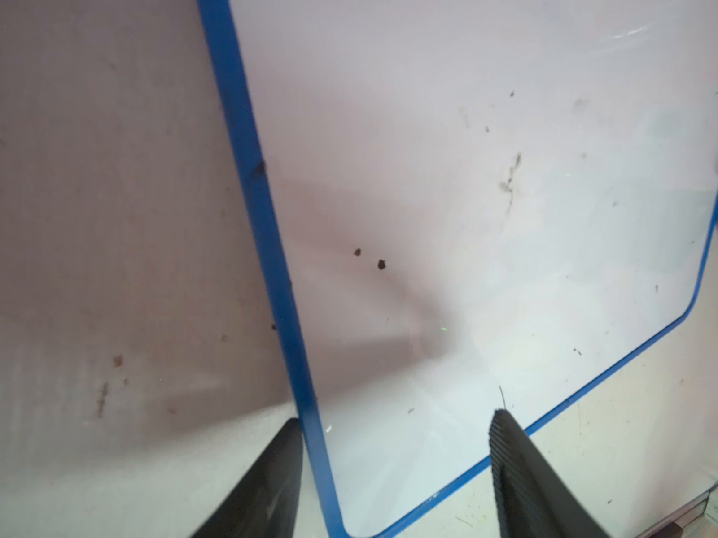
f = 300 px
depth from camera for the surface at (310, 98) The camera is 8.4 cm from the surface at (310, 98).
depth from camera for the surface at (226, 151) The camera is 8.2 cm from the surface at (226, 151).
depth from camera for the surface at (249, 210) The camera is 8.8 cm from the surface at (249, 210).
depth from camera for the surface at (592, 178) The camera is 13.2 cm from the surface at (592, 178).
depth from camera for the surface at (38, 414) The camera is 8.6 cm from the surface at (38, 414).
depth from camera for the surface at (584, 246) The camera is 14.3 cm from the surface at (584, 246).
